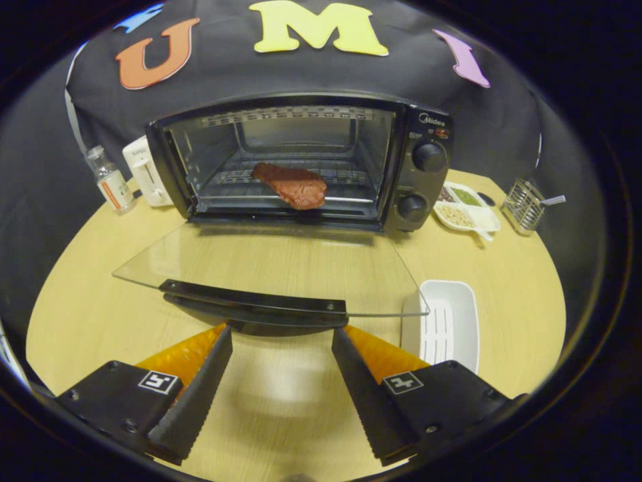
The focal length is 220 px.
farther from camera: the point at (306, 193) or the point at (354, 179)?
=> The point at (354, 179).
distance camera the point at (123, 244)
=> ~26.9cm.
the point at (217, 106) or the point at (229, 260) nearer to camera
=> The point at (217, 106).
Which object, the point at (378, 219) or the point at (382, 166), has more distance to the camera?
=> The point at (378, 219).
